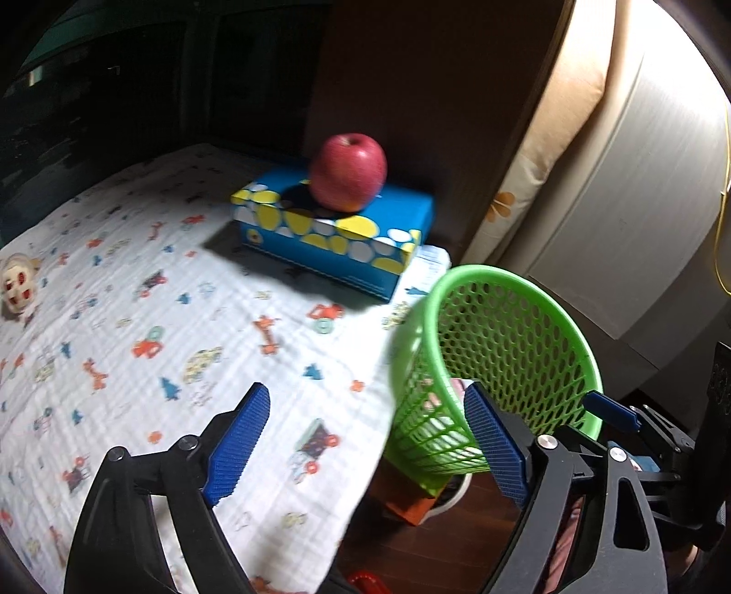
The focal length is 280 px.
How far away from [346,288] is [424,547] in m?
0.779

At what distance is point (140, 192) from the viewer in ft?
1.344

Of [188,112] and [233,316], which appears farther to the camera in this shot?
[188,112]

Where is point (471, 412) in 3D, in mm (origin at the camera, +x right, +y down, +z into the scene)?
(44, 42, 106)

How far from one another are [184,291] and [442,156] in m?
0.374

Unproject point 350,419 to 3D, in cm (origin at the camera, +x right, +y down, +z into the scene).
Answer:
(-1.3, 9.7, 23.7)

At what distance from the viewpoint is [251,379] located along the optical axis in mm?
246

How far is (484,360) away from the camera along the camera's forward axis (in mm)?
447

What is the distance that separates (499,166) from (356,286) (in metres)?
0.250

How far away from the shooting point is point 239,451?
0.082 metres

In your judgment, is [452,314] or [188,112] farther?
[188,112]

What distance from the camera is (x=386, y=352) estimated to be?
0.287 metres

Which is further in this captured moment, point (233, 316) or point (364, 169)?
point (233, 316)

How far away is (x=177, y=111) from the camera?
47.5 cm

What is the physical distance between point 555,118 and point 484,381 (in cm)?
58.4

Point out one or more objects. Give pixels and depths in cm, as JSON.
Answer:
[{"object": "green basket", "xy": [539, 293], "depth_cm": 34.5}, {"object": "printed cloth", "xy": [137, 320], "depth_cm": 25.0}]

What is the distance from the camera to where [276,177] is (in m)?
0.330

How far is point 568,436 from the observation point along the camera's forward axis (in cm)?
12.3
